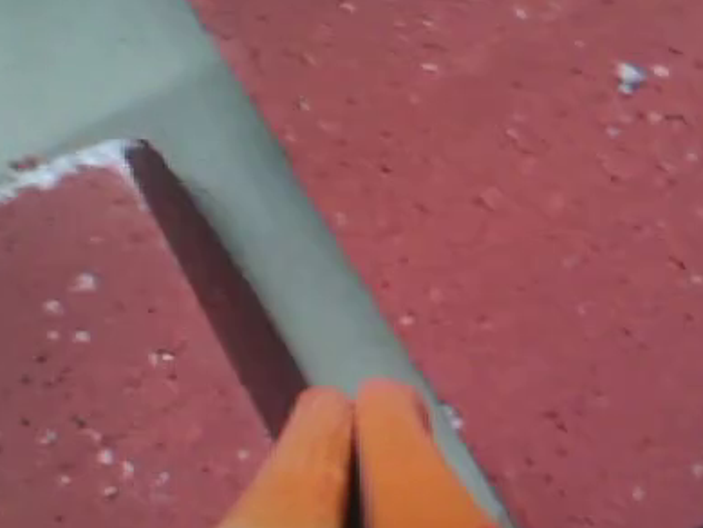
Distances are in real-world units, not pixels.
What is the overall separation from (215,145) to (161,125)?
0.014 metres

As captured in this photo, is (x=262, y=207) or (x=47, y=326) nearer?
(x=47, y=326)

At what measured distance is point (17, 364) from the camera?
162 millimetres

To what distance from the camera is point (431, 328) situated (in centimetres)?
15.6

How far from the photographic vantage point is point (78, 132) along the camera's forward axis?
0.210 metres

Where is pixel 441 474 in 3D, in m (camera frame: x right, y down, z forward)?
(0.009, 0.022, 0.093)

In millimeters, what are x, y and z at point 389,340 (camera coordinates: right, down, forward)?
(9, 18, 206)

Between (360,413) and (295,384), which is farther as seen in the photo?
(295,384)

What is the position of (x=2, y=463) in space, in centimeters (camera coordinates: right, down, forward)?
(-6.2, 3.5, 16.3)

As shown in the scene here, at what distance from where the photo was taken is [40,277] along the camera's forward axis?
16.1 centimetres

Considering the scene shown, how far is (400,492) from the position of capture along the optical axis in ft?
0.292

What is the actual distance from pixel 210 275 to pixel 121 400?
1.08 inches

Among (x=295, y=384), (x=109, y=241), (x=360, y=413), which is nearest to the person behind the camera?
(x=360, y=413)

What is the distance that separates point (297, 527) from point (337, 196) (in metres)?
0.081

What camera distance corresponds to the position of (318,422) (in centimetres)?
10.3

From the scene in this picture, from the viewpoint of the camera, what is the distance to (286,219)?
8.11 inches

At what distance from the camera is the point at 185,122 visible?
0.679 feet

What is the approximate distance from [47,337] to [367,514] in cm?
9.0

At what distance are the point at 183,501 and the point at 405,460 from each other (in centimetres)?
7.6

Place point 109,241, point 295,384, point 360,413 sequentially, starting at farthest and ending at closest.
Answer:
point 295,384, point 109,241, point 360,413

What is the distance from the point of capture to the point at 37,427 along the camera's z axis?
0.162 meters

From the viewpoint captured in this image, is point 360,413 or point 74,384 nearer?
point 360,413

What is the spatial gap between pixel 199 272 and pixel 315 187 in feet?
0.092
